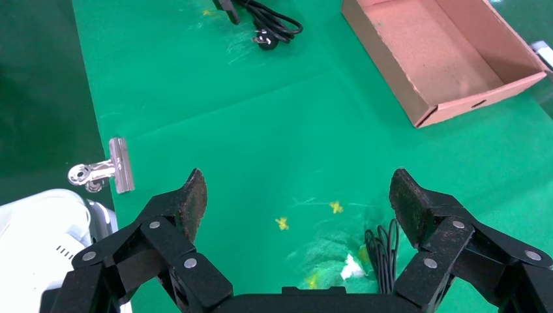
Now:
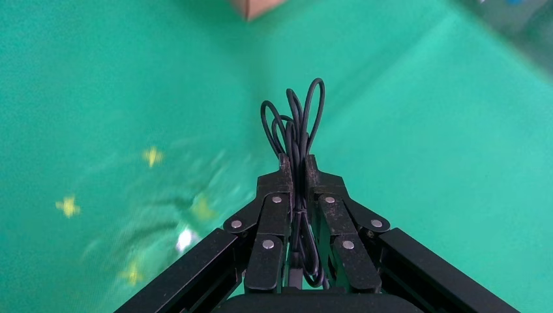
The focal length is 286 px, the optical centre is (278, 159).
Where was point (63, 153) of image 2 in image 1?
[283, 187]
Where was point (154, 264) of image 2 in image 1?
[326, 282]
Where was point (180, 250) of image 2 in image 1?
[344, 278]
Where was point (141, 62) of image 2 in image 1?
[339, 138]
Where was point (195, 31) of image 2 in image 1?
[378, 126]
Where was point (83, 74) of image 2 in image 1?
[303, 137]
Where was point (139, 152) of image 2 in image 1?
[328, 201]
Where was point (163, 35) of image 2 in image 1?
[356, 123]
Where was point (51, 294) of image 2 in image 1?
[265, 276]
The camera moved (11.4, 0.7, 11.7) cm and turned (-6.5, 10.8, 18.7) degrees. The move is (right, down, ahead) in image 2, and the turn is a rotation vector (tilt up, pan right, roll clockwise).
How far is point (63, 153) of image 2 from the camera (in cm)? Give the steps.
In image 1: (283, 187)
Lens distortion: small
Corrected for the turn = (283, 187) rotated by (6.5, -10.8, -18.7) degrees = (233, 161)
Shift in x = 233 - 63 = 170 px
Pixels from centre = 233 - 278 = -45 px
Depth = (focal length · move right - pixels from centre · move ahead) / shift = (286 · 11.4 - (-45) · 11.7) / 170 = (3260.4 - (-526.5)) / 170 = 3786.9 / 170 = 22.3 cm
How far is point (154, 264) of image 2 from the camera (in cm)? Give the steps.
In image 1: (326, 282)
Lens distortion: small
Corrected for the turn = (326, 282) rotated by (6.5, -10.8, -18.7) degrees = (301, 231)
Shift in x = 301 - 154 = 147 px
Pixels from centre = 301 - 278 = 23 px
Depth = (focal length · move right - pixels from centre · move ahead) / shift = (286 · 11.4 - 23 · 11.7) / 147 = (3260.4 - 269.1) / 147 = 2991.3 / 147 = 20.3 cm
